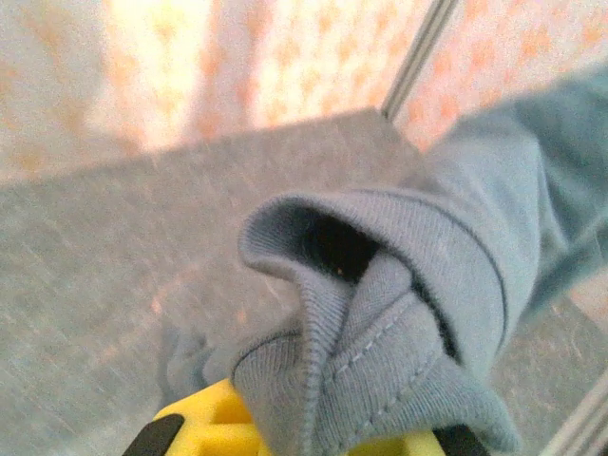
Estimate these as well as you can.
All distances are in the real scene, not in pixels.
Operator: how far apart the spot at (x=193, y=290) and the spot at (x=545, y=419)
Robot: roughly 0.534 meters
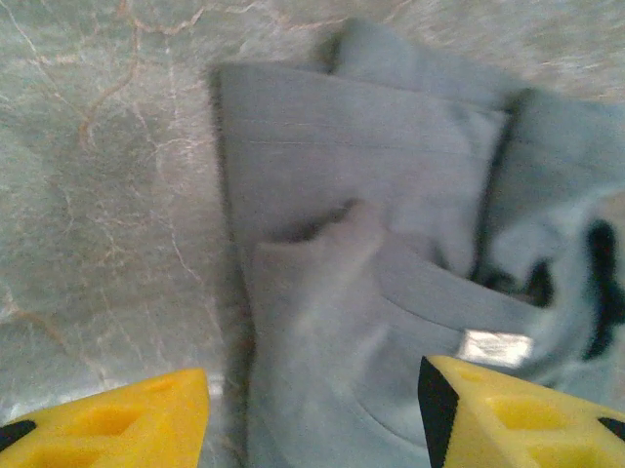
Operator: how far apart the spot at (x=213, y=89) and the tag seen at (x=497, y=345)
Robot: roughly 0.151 meters
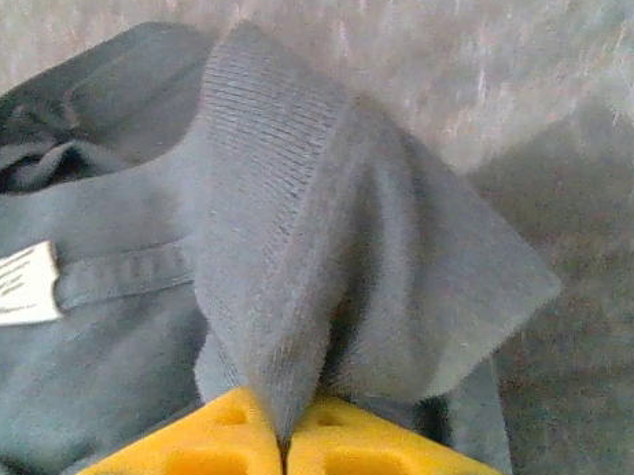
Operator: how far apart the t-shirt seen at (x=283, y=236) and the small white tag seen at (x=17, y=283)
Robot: roughly 0.089 meters
